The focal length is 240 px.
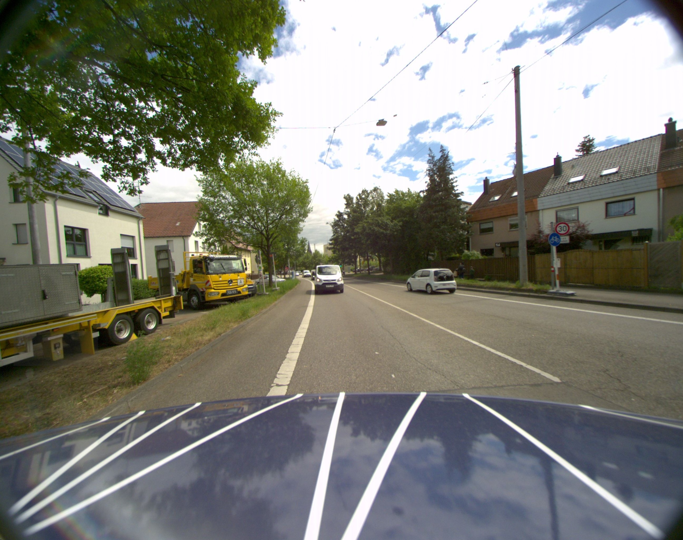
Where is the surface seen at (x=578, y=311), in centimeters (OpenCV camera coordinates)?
(818, 134, 832)

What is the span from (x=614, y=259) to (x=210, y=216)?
71.4 ft

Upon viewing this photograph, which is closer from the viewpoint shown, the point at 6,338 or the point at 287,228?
the point at 6,338

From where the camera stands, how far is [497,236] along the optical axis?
2349cm

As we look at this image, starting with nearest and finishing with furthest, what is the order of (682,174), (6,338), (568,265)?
(6,338) < (568,265) < (682,174)

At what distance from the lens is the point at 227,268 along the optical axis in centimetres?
1349

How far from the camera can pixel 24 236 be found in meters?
16.6

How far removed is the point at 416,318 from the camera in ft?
26.1

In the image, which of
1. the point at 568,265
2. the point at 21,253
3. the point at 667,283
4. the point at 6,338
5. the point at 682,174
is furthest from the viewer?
the point at 21,253

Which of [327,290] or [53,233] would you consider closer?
[327,290]

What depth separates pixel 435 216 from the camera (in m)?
24.3

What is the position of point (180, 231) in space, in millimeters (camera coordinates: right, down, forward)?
(-22388, -5695, 33036)

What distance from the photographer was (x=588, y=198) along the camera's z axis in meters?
18.1

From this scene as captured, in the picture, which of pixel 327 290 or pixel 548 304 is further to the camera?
pixel 327 290

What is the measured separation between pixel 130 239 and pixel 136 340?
2269cm

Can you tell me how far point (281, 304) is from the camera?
12291mm

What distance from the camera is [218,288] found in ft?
37.9

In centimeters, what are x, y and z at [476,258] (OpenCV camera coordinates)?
(1139, -119, 2043)

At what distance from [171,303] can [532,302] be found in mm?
14481

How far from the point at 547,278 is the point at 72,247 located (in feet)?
107

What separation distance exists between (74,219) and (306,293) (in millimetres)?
18477

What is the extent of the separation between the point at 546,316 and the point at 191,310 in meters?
15.6

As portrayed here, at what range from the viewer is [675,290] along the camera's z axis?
29.2 feet
